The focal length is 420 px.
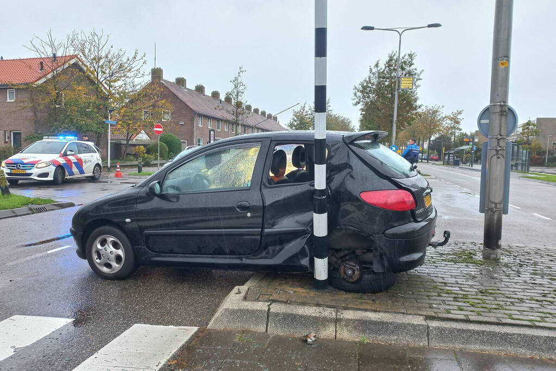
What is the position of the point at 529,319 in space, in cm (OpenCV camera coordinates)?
(205, 109, 346)

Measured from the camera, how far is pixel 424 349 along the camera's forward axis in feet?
10.7

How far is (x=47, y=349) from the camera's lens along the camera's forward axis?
325 centimetres

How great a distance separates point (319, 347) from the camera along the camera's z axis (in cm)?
325

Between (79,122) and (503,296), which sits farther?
(79,122)

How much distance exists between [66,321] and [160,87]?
1889 inches

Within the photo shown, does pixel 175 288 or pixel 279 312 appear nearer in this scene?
pixel 279 312

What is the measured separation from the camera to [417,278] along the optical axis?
452 cm

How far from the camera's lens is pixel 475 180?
24781mm

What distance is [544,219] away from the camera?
10.2 metres

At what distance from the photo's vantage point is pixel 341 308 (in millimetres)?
3598

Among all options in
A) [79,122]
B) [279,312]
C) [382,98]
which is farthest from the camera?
[382,98]

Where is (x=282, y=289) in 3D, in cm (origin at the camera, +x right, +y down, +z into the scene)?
(4, 100, 404)

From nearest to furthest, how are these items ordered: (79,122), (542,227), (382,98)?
(542,227) < (79,122) < (382,98)

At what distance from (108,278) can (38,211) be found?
664 cm

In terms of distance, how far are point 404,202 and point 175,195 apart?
2.31 meters

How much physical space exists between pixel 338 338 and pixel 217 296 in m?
1.51

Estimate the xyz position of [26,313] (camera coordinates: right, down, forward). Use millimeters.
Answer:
(-2346, 1191, 3945)

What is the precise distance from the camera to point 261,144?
14.4 feet

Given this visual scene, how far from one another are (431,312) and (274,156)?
2047 mm

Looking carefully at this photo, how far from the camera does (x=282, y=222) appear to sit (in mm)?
4055

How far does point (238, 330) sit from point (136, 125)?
1287 inches

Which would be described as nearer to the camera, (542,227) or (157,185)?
(157,185)
